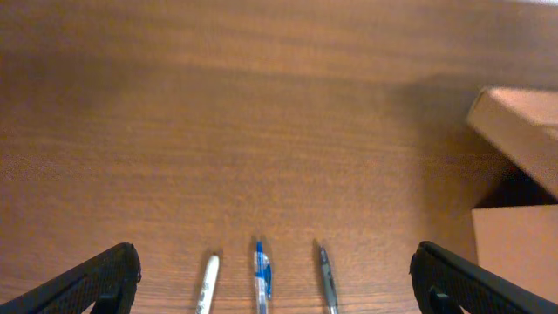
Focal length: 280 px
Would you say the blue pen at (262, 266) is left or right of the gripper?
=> Left.
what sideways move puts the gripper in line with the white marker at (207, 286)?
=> 6.7 cm to the left.
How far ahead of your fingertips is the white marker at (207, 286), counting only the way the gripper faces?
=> 11.5 cm.
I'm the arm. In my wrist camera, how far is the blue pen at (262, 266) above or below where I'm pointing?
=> 14.3 cm down.
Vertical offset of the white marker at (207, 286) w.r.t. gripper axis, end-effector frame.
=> 15.4 cm down.
